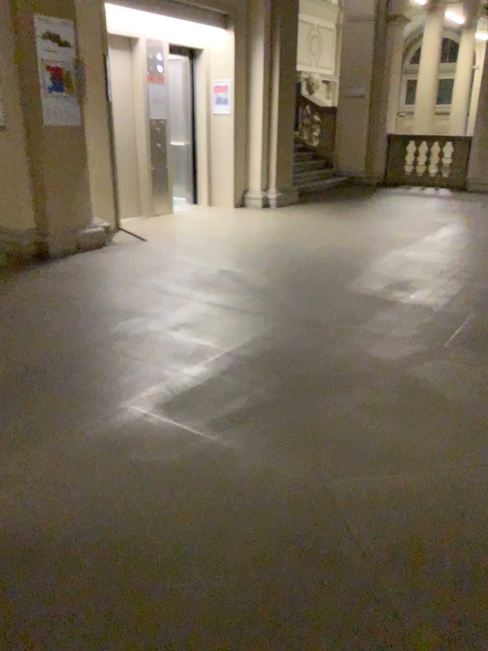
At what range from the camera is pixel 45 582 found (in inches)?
61.5

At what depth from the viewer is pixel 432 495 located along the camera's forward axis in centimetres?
196

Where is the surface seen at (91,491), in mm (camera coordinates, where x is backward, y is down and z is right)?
(-1945, 614, -540)

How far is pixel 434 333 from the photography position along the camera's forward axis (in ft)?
11.3

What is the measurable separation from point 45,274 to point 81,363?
202cm

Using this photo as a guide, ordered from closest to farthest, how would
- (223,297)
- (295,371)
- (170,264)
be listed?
(295,371)
(223,297)
(170,264)

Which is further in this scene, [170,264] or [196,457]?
[170,264]

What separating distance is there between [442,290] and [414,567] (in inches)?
120

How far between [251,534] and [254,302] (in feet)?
7.72

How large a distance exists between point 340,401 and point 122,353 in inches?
49.9

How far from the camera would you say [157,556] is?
1.66 meters

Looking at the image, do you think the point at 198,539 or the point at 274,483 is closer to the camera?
the point at 198,539

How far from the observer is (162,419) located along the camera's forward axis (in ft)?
7.96

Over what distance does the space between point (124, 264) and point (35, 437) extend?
2885 millimetres

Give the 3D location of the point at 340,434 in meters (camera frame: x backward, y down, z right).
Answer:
(-2.32, 0.49, 0.41)

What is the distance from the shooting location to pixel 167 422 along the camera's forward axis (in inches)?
94.7

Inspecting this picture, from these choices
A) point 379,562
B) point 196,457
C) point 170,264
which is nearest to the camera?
point 379,562

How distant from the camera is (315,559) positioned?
166 cm

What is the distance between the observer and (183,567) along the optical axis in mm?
1625

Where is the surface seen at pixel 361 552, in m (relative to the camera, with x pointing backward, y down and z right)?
(-1.69, 0.72, 0.37)

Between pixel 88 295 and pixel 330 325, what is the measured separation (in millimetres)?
1834

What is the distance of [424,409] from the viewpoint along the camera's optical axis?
2535 millimetres

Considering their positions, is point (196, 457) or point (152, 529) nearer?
point (152, 529)
